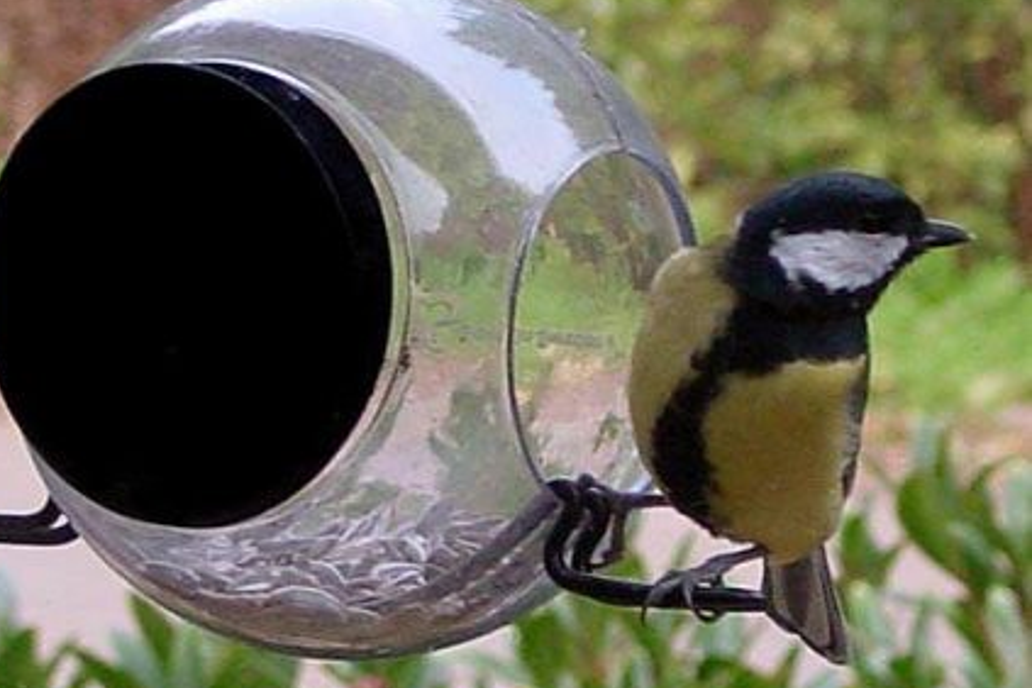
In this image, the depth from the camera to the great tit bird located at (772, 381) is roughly 808 millimeters.
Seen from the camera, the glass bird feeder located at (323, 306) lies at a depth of 866 millimeters.
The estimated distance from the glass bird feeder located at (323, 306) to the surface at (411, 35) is 87 millimeters.
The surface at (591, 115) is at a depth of 929 millimeters.
